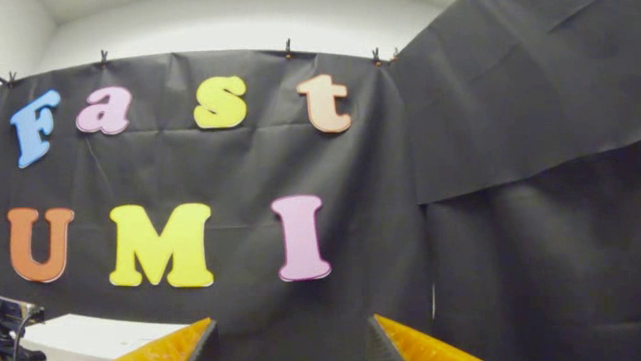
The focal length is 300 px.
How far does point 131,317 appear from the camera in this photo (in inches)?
27.89

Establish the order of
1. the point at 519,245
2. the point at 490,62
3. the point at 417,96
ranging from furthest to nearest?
the point at 417,96, the point at 490,62, the point at 519,245

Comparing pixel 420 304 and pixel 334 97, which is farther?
pixel 334 97

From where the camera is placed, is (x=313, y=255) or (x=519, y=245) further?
(x=313, y=255)

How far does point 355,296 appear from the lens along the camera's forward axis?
3.022ft

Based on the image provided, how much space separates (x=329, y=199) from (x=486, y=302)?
2.073 ft

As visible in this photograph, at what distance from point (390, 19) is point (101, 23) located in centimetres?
194.5

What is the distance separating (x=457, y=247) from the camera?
0.846m

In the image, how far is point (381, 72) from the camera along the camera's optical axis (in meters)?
1.242

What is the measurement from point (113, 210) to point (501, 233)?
1.208 m

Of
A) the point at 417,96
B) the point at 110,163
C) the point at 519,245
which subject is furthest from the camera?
the point at 417,96

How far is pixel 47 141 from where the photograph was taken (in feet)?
2.500

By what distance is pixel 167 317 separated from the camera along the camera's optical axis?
2.465 feet

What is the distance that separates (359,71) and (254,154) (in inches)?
25.29

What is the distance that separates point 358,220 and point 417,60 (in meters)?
0.758

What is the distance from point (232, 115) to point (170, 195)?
1.321 ft

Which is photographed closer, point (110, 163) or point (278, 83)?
point (110, 163)

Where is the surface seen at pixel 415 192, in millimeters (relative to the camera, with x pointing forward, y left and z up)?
(1051, -352, -47)

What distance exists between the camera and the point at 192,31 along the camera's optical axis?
133.0 centimetres

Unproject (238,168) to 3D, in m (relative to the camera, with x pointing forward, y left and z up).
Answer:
(0.995, 0.282, 0.052)

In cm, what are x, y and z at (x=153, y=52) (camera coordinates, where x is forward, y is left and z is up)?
(106.5, 72.2, 68.6)

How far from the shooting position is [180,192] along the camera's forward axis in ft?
3.008

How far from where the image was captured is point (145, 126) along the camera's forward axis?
0.944 m
